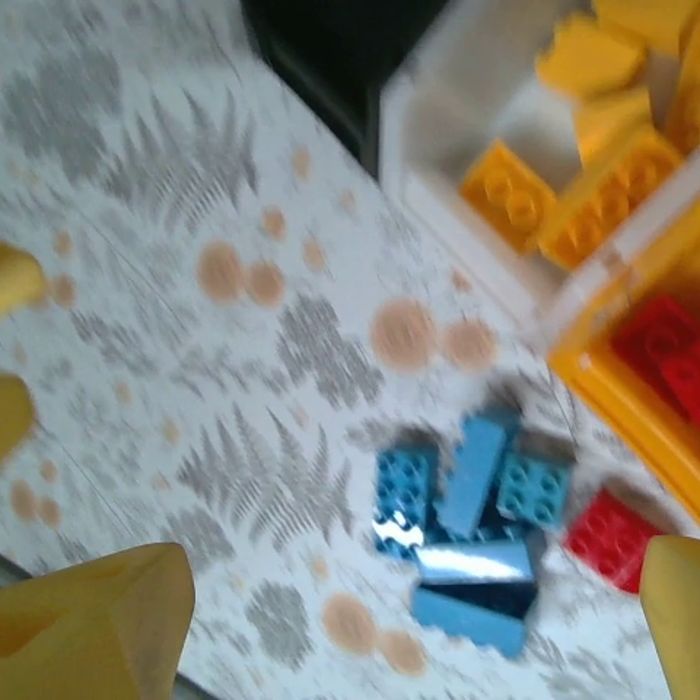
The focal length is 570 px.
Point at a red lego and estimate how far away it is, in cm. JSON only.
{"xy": [607, 538], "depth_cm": 27.2}
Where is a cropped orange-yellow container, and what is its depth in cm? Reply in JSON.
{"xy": [699, 263], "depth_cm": 25.3}
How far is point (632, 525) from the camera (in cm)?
26.7
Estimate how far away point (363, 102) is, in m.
0.28
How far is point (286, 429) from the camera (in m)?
0.38
